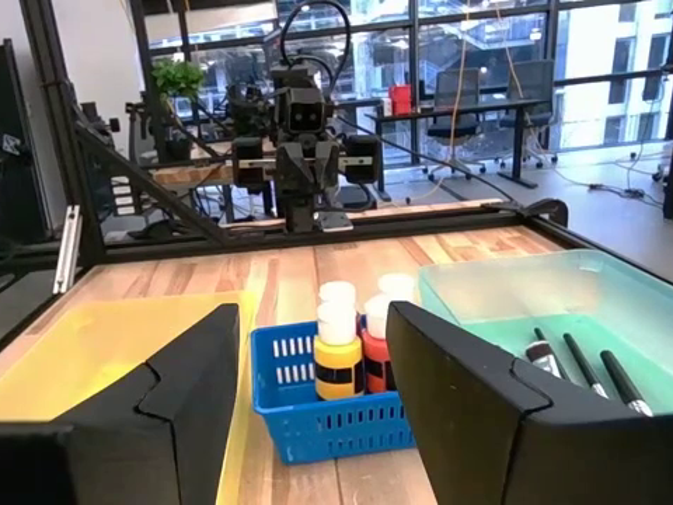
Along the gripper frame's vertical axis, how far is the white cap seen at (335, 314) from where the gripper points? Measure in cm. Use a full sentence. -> For the arm to point straight at the white cap seen at (335, 314), its up/down shift in gripper coordinates is 9.5 cm down.
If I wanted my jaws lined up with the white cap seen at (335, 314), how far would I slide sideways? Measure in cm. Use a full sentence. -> The left/right displacement of the white cap seen at (335, 314) relative to the tool tip is 2.8 cm to the right.
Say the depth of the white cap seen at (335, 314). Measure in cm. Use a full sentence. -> The depth of the white cap seen at (335, 314) is 31.2 cm.
